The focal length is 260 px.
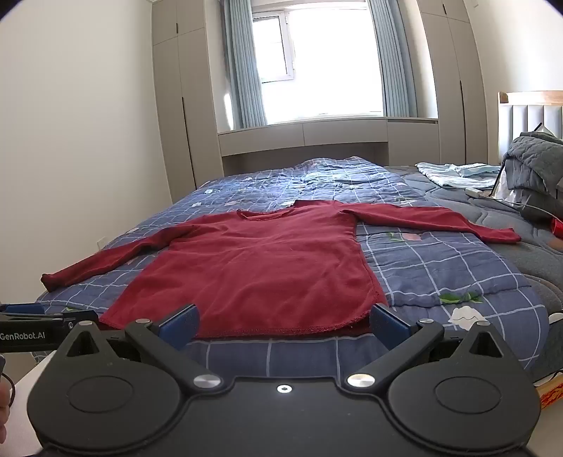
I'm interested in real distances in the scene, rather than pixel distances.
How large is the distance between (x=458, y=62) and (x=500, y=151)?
3.076 ft

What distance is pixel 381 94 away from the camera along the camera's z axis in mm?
2184

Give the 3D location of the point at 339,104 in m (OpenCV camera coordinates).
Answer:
(0.543, -1.352, 2.324)

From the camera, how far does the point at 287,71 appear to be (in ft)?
7.546

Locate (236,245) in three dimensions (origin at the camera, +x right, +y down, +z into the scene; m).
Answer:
(-0.100, 0.008, 0.538)

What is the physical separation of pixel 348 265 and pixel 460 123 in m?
2.206

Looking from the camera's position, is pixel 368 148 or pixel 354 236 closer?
pixel 354 236

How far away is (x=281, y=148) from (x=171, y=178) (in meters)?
1.027

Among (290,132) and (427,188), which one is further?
(290,132)

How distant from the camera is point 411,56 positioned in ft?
6.142

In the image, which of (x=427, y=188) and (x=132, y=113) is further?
(x=132, y=113)

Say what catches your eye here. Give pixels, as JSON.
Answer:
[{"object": "headboard", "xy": [531, 113]}]

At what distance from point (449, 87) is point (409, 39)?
73.0cm

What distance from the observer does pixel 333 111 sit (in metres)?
2.361

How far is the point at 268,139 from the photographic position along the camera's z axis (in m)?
2.010

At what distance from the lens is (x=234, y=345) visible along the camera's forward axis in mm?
261

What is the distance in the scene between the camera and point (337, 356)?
237 millimetres

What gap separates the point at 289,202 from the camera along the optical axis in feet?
2.762
